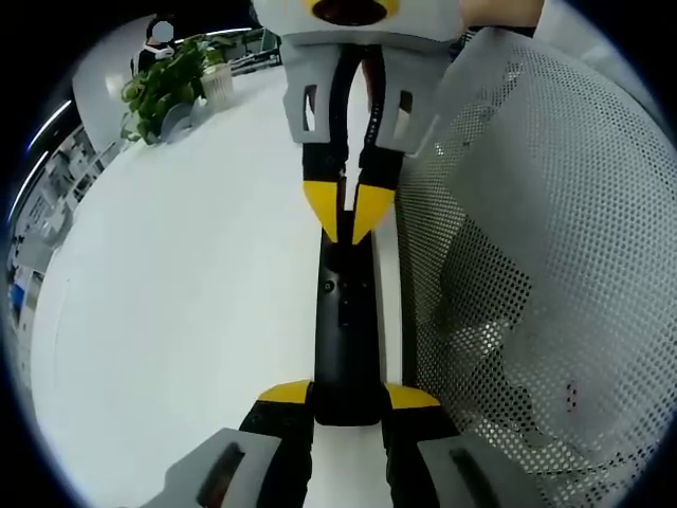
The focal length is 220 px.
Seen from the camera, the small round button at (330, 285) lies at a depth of 14.2 cm.
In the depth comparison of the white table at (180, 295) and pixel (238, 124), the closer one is the white table at (180, 295).
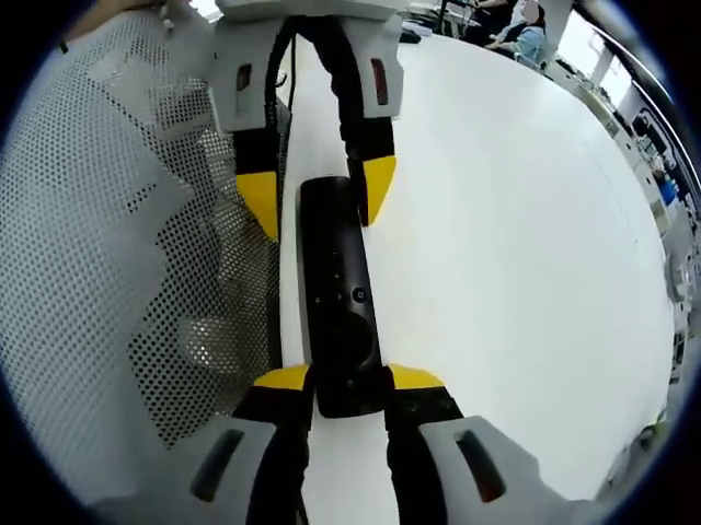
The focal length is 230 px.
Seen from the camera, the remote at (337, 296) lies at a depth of 12.9 cm.
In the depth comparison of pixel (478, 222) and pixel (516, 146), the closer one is pixel (478, 222).
